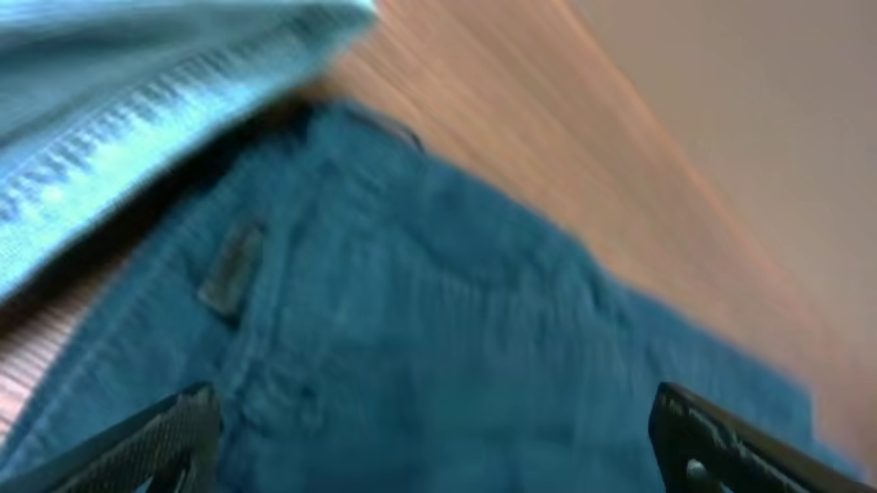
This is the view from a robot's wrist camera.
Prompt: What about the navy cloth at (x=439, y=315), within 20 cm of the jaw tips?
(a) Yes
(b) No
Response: (a) Yes

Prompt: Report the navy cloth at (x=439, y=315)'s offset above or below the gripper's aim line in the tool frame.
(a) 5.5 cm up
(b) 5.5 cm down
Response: (b) 5.5 cm down

